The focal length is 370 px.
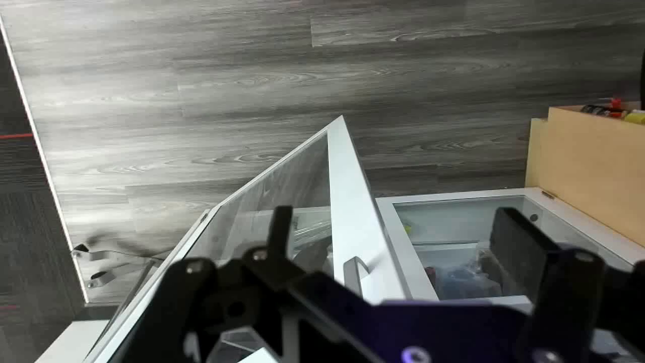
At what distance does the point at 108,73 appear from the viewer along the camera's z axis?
4.447 ft

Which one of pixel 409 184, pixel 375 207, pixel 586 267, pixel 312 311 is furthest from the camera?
pixel 409 184

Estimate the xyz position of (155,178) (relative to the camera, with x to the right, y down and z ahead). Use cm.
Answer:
(-67.9, -1.6, 148.5)

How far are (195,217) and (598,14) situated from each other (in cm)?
168.1

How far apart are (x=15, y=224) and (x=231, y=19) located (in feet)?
4.046

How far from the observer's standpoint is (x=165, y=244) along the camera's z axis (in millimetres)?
1576

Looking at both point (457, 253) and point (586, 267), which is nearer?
point (586, 267)

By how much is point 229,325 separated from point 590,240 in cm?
118.8

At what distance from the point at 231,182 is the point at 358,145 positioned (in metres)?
0.531

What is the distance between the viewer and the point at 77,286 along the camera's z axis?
162.8cm

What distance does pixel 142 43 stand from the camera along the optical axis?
1.322 m

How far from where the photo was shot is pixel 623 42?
4.331 ft

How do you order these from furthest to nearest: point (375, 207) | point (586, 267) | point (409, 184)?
point (409, 184)
point (375, 207)
point (586, 267)

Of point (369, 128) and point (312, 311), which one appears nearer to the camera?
point (312, 311)

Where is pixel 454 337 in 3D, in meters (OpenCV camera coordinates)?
(0.030, 0.036, 0.085)

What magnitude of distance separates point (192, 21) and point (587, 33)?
1.393m

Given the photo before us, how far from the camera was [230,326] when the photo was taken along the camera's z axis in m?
0.114

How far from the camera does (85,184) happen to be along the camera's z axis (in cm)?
149.2

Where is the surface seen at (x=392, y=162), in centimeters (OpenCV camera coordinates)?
(26.8, -8.2, 146.6)

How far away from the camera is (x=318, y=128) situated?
142.1 centimetres

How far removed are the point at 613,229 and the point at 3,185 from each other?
2.150m

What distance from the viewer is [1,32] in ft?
4.304

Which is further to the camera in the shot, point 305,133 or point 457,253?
point 305,133
